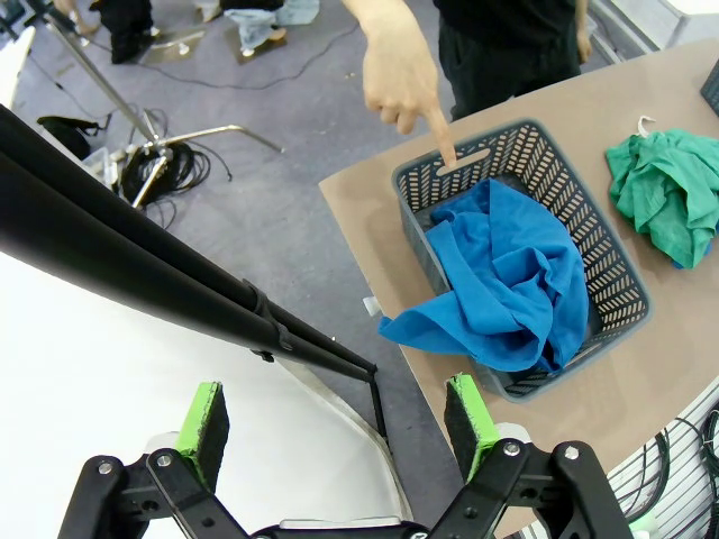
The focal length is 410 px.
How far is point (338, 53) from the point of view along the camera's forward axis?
1852mm

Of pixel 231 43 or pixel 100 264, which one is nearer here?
pixel 100 264

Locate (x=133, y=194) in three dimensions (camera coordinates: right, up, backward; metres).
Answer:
(-1.069, 0.367, -1.717)

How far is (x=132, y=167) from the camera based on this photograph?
1757 mm

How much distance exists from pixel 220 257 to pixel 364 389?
2.525 feet

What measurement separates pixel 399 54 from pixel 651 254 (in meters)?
0.495

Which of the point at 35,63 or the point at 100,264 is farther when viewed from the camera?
the point at 35,63

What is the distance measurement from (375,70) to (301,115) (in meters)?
1.477

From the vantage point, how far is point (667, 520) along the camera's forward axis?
1.660 ft

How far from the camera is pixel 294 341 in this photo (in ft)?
1.240

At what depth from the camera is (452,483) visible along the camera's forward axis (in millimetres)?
1240

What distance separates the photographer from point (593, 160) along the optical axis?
1.940 ft

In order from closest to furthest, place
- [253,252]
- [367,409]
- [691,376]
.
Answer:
[691,376] < [367,409] < [253,252]

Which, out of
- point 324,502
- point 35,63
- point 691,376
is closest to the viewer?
point 691,376

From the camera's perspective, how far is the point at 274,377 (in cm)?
116.3

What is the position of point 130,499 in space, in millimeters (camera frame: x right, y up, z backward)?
(-59, -59, -82)

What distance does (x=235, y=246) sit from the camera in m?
1.597

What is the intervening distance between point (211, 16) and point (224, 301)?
255.4 cm

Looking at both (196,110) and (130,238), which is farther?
(196,110)

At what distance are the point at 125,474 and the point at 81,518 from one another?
0.065 ft

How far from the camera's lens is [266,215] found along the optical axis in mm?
1620

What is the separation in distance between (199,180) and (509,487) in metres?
1.857

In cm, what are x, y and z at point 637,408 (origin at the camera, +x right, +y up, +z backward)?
(40.7, -19.8, -47.2)
